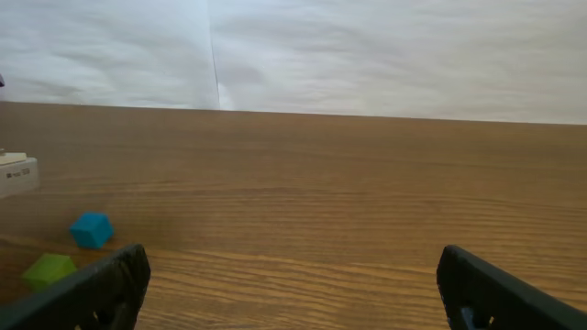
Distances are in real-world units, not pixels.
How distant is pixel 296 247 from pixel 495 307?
26.7 centimetres

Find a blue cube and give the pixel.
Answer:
(91, 230)

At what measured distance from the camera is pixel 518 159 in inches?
18.96

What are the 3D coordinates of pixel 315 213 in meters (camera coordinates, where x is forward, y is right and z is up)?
(0.375, 0.029, -0.056)

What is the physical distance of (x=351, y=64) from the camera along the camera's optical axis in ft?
1.884

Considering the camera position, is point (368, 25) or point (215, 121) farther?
point (215, 121)

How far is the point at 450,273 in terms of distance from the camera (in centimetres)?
8.9

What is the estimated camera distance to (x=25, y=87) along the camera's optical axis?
2.251 ft

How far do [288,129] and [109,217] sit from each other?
32.9cm

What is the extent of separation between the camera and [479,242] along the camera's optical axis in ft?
1.091

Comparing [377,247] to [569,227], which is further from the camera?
[569,227]

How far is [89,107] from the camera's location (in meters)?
0.673

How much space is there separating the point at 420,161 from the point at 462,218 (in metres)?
0.133

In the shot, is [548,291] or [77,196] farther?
[77,196]

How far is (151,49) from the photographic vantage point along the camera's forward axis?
0.604 m

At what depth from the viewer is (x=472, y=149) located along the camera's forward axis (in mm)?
508

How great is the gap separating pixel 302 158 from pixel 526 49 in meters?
0.441

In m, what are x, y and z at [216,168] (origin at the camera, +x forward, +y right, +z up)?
(0.461, -0.115, 0.000)
